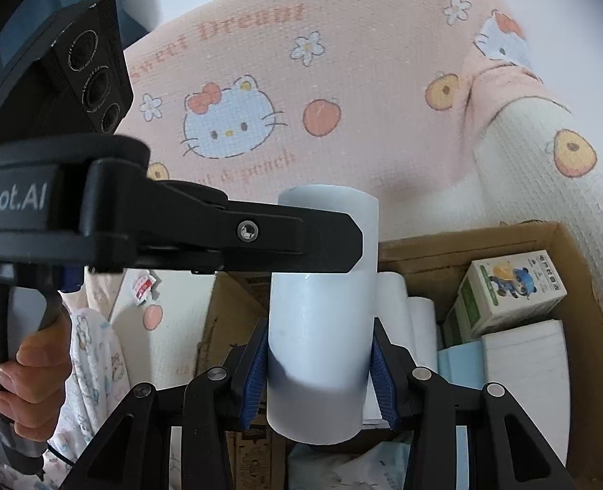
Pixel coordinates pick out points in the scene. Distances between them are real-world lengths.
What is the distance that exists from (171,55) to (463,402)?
1.710ft

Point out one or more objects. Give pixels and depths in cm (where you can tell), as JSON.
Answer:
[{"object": "pale white roll", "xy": [319, 338], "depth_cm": 9.4}, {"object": "brown carton", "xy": [586, 291]}, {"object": "white-and-green box", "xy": [513, 296], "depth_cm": 13.8}]

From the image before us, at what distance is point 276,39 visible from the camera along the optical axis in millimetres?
304

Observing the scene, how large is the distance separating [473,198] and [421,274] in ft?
0.80

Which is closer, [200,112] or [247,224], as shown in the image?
[247,224]

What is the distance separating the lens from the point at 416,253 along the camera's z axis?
0.18 meters

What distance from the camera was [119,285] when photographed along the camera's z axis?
51.5cm

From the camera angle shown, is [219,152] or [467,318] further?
[219,152]

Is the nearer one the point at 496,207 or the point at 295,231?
the point at 295,231

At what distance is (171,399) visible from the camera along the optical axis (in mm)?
66

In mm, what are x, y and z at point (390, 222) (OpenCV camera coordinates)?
(163, -42, 457)

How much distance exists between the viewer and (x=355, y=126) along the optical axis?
0.40 meters

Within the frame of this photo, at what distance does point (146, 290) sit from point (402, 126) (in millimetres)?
595

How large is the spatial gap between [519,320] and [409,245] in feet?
0.37

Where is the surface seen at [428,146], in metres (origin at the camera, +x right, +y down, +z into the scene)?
(0.222, -0.178, 0.396)

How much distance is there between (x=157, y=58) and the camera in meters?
0.30

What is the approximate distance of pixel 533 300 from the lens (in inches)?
5.07

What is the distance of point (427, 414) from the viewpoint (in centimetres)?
5.2
